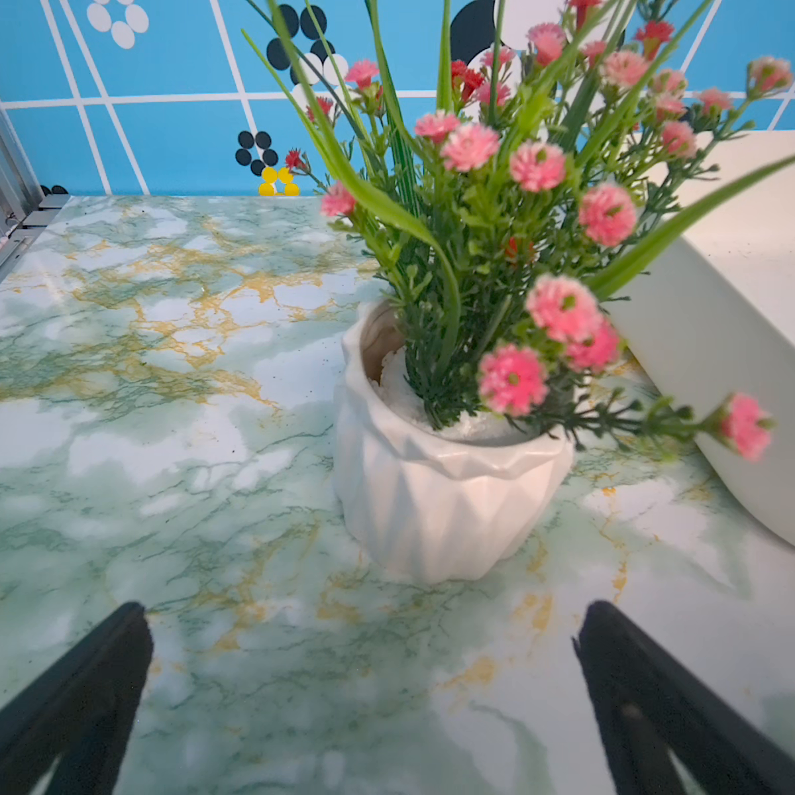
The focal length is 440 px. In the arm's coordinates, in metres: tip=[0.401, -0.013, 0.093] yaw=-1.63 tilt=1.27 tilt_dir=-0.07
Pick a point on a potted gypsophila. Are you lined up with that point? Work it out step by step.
Potted gypsophila: at (505, 203)
Going straight down, the gripper lands at: (350, 716)
Error right in the image ≈ 0.028 m
Error up in the image ≈ 0.052 m
Image right, in the arm's axes = (cos(yaw), sin(yaw)) = (cos(-1.63), sin(-1.63)) = (-0.059, -0.998)
Image up, in the arm's axes = (-sin(yaw), cos(yaw)) = (0.998, -0.059)
Move = error right × image right + error up × image up = 0.028 × (-0.059, -0.998) + 0.052 × (0.998, -0.059) = (0.050, -0.031) m
Target = tip + move = (0.401, -0.013) + (0.050, -0.031) = (0.451, -0.044) m
Distance to move = √(0.050² + (-0.031)²) = 0.059 m
Lined up (within 0.02 m)? 0.059 ≥ 0.02, so no
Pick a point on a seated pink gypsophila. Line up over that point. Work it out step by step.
Seated pink gypsophila: at (514, 390)
Going straight down, the gripper lands at: (350, 716)
Error right in the image ≈ 0.024 m
Error up in the image ≈ 0.016 m
Image right, in the arm's axes = (cos(yaw), sin(yaw)) = (cos(-1.63), sin(-1.63)) = (-0.059, -0.998)
Image up, in the arm's axes = (-sin(yaw), cos(yaw)) = (0.998, -0.059)
Move = error right × image right + error up × image up = 0.024 × (-0.059, -0.998) + 0.016 × (0.998, -0.059) = (0.015, -0.025) m
Target = tip + move = (0.401, -0.013) + (0.015, -0.025) = (0.416, -0.038) m
Distance to move = √(0.015² + (-0.025)²) = 0.029 m
Lined up to begin with (within 0.02 m)? 0.029 ≥ 0.02, so no
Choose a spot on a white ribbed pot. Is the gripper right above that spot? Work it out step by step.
White ribbed pot: at (443, 503)
Going straight down, the gripper lands at: (350, 716)
Error right in the image ≈ 0.029 m
Error up in the image ≈ 0.042 m
Image right, in the arm's axes = (cos(yaw), sin(yaw)) = (cos(-1.63), sin(-1.63)) = (-0.059, -0.998)
Image up, in the arm's axes = (-sin(yaw), cos(yaw)) = (0.998, -0.059)
Move = error right × image right + error up × image up = 0.029 × (-0.059, -0.998) + 0.042 × (0.998, -0.059) = (0.040, -0.031) m
Target = tip + move = (0.401, -0.013) + (0.040, -0.031) = (0.441, -0.044) m
Distance to move = √(0.040² + (-0.031)²) = 0.051 m
Lined up (within 0.02 m)? 0.051 ≥ 0.02, so no
